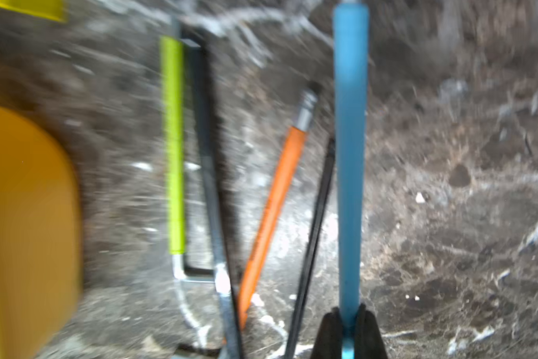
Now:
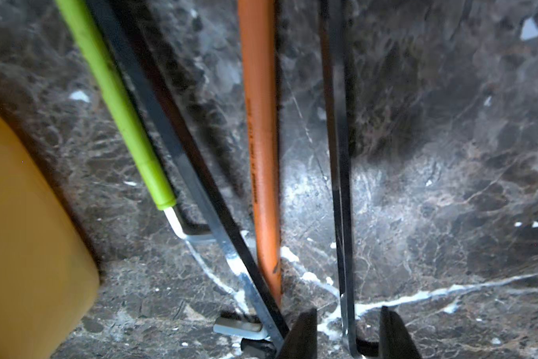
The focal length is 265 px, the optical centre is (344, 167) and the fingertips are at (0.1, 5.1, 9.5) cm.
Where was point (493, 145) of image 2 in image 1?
[398, 248]
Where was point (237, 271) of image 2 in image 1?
[210, 309]
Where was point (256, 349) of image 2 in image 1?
out of view
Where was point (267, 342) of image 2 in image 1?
out of view
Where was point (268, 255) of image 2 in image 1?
[246, 298]
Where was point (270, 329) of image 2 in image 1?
[232, 358]
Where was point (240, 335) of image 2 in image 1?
out of view
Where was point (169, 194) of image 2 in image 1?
[182, 244]
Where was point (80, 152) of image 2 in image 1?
[119, 200]
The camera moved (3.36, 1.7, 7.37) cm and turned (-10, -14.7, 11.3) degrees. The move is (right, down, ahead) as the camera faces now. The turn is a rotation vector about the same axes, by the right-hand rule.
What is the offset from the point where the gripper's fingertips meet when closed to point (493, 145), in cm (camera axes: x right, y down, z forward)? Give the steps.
In image 1: (398, 248)
Lens distortion: small, but non-square pixels can throw off triangulation
Estimated depth: about 10.6 cm
Right of the camera = (x - centre x) * depth / focal length = (493 - 344) * 10.6 / 265 = 6.0 cm
Down from the camera = (y - centre y) * depth / focal length = (145 - 167) * 10.6 / 265 = -0.9 cm
From the fingertips = (right, down, depth) - fingertips = (6.0, -0.9, 10.6) - (0.1, 5.1, 9.5) = (5.9, -6.0, 1.1) cm
Between the fingers? no
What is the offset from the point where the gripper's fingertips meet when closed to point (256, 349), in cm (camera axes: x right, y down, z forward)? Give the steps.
In image 1: out of view, so can't triangulate
Estimated depth: about 16.4 cm
Right of the camera: about -5.5 cm
Down from the camera: about 10.5 cm
From the fingertips = (right, down, depth) - fingertips = (-5.5, 10.5, 16.4) - (0.1, 5.1, 9.5) = (-5.6, 5.4, 6.9) cm
Between the fingers? no
